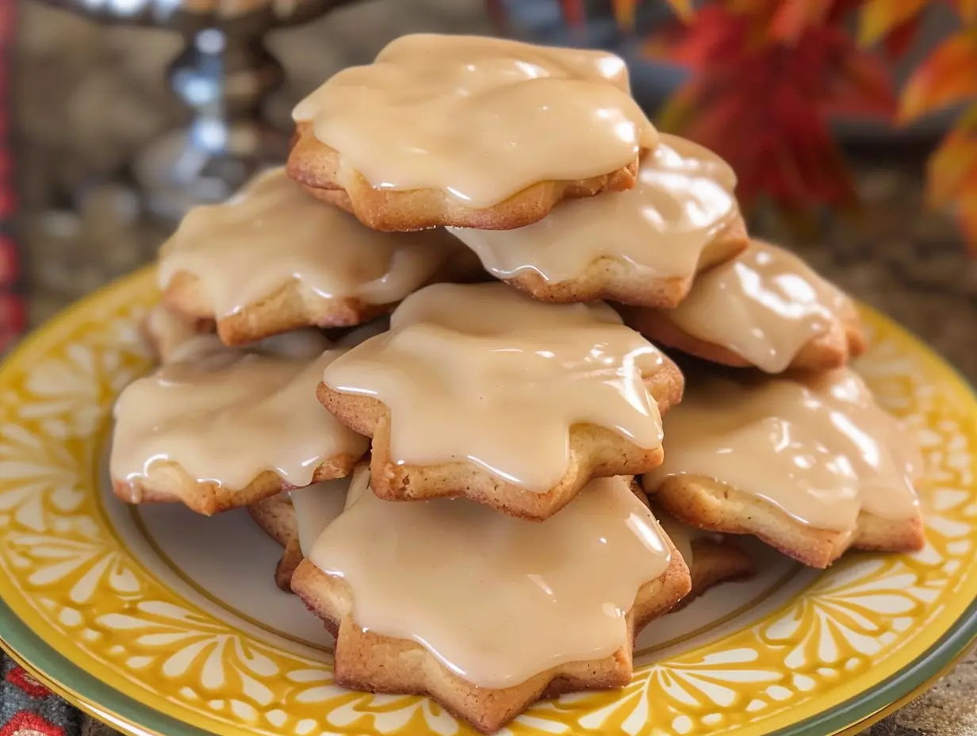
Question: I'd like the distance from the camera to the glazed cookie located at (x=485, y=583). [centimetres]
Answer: approx. 32.4 cm

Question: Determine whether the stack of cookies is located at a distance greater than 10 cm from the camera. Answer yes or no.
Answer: yes

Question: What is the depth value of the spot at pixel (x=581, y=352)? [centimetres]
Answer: approx. 33.3 cm

